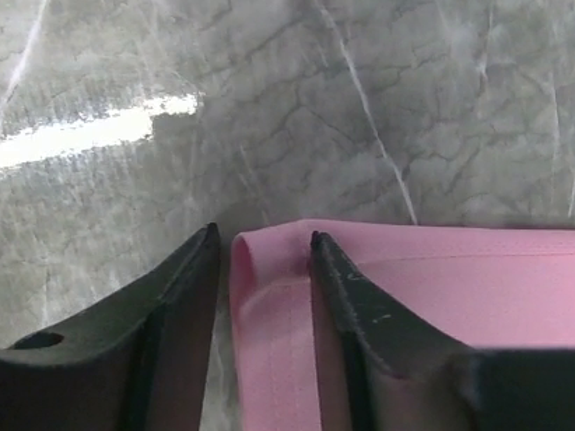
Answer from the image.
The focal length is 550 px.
Does the surface at (93, 360) lie farther from the camera than the surface at (333, 349)? Reply YES or NO.
NO

Please determine how far apart the surface at (23, 333) and the surface at (20, 58) are. Use a full sentence.
The actual distance between the surface at (23, 333) and the surface at (20, 58) is close to 7.6 cm.

What's the depth to the surface at (37, 45)? Use a full sentence.
By my estimate, the surface at (37, 45) is 13.8 cm from the camera.

If I drew a straight line from the surface at (385, 203) to the surface at (37, 45), how long would it be? Use a full sentence.
distance from the surface at (385, 203) to the surface at (37, 45) is roughly 10.3 cm

dist the surface at (93, 360) to the surface at (333, 349)? Use a full sentence.
The segment joining the surface at (93, 360) and the surface at (333, 349) has a length of 4.1 cm.

For this image, determine the depth of the surface at (23, 333). Use a full sentence.
In this image, the depth of the surface at (23, 333) is roughly 15.6 cm.

